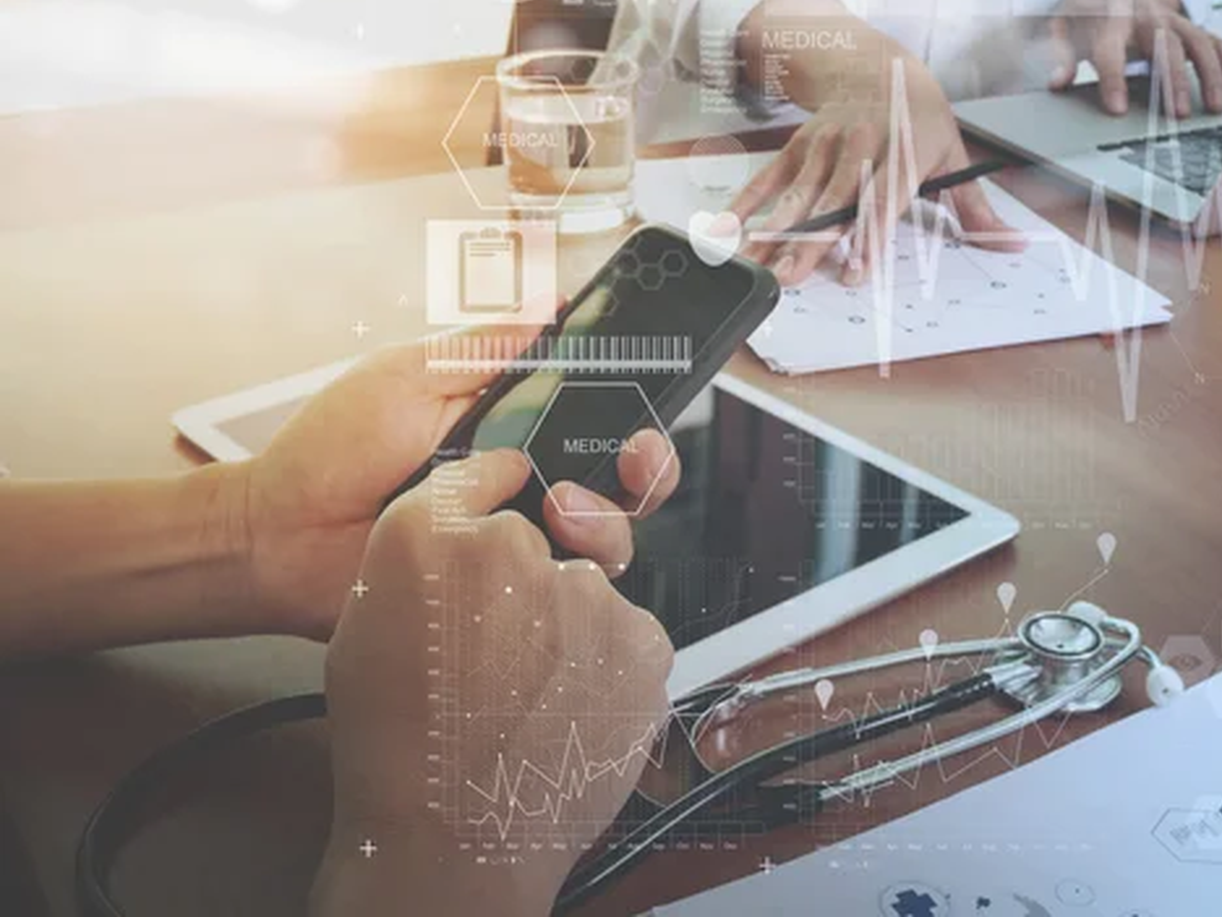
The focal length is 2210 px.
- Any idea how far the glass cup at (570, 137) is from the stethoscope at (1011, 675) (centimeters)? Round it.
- Roughly 34 centimeters in a straight line.
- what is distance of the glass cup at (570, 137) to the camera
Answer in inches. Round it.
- Roughly 38 inches.
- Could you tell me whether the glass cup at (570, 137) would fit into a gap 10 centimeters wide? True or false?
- True
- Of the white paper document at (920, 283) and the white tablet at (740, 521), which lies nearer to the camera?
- The white tablet is closer to the camera.
